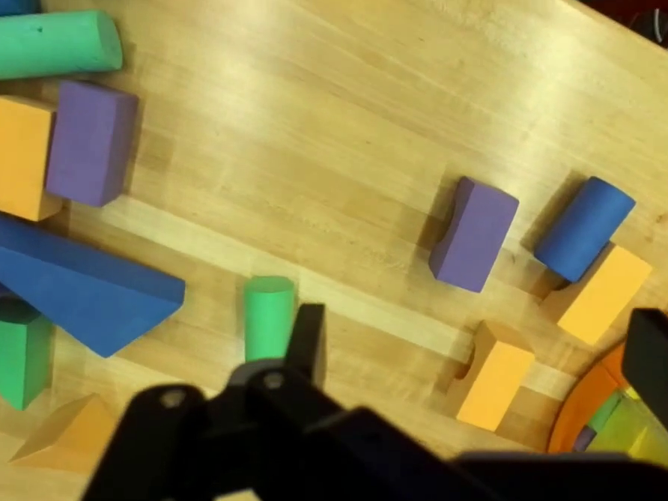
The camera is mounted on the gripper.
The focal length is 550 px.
(1) Would shifting the blue cylinder near 584,228 to the left, in the camera's view, reduce its clearance from the green cylinder near 268,319?
Solution: yes
(2) Would choosing the purple arch block near 474,236 be an error if the request was for whichever of the purple arch block near 474,236 and the blue cylinder near 584,228 is further right in the image?
Solution: yes
(3) After a quarter turn clockwise of the image, which of the purple arch block near 474,236 or the green cylinder near 268,319 lies closer to the right edge?
Solution: the purple arch block
(4) To centre the orange arch block near 496,377 by trimming the frame, which side should I trim, right or left?
Solution: left
